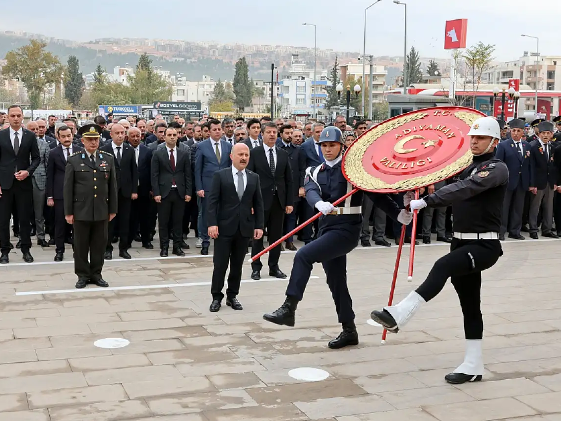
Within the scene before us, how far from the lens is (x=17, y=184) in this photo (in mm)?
10696

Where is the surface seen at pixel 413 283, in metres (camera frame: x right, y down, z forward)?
(1.77, 0.97, 10.06)

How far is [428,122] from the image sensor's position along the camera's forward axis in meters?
6.63

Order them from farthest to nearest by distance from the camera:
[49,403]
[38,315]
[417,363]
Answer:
[38,315] > [417,363] > [49,403]

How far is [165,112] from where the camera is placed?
75293mm

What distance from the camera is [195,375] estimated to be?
585 cm

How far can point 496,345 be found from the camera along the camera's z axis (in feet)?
23.1

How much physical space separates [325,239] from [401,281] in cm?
354

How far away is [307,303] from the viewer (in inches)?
332

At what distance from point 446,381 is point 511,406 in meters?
0.60

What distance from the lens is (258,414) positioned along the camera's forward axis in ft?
16.7

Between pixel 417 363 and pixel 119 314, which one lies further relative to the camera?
pixel 119 314

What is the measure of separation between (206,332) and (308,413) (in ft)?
7.19

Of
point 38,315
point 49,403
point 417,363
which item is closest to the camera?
point 49,403

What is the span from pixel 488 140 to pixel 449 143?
17.7 inches

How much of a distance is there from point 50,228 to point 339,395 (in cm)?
856

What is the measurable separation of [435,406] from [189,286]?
4.48m

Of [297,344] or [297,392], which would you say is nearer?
[297,392]

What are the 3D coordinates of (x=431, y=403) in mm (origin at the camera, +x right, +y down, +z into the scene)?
(1086, 1390, 5448)

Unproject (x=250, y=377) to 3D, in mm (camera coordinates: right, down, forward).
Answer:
(-237, 1320, 5868)

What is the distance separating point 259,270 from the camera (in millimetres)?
9873

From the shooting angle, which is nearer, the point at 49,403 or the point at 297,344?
the point at 49,403

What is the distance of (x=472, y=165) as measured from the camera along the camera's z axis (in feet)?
19.6
